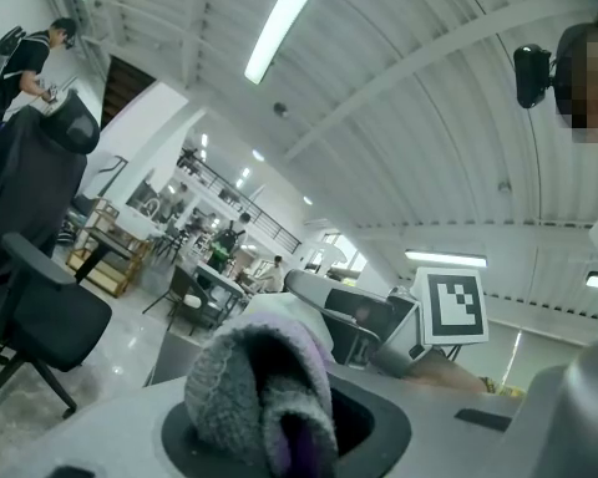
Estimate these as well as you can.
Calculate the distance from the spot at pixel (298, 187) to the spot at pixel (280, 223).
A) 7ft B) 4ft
A) 7ft

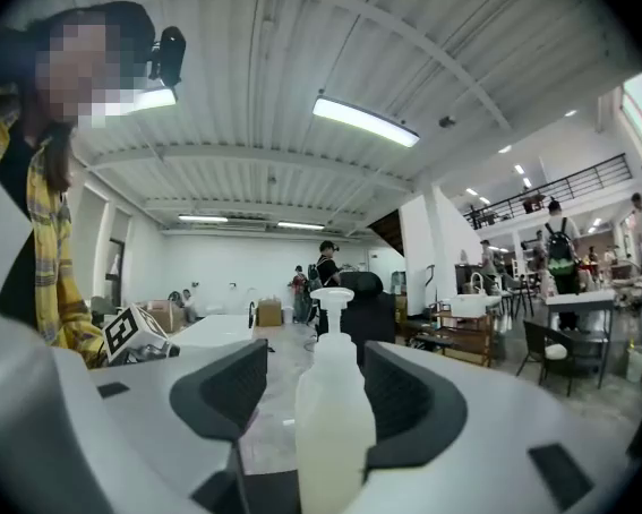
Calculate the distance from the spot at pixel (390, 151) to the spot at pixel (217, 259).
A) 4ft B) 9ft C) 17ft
C) 17ft

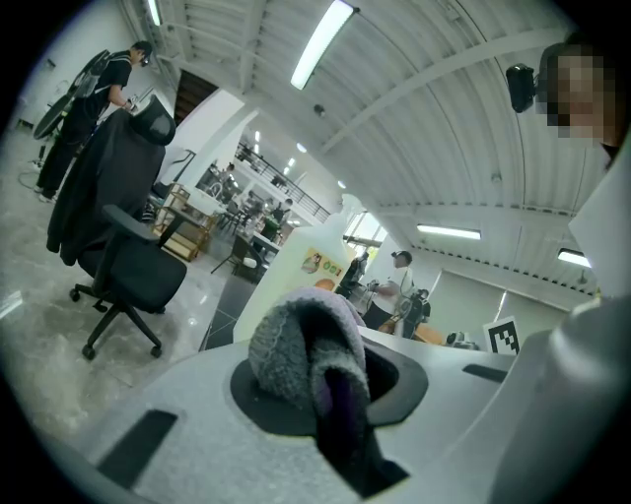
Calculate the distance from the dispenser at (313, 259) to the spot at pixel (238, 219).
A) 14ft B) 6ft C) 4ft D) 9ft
A) 14ft

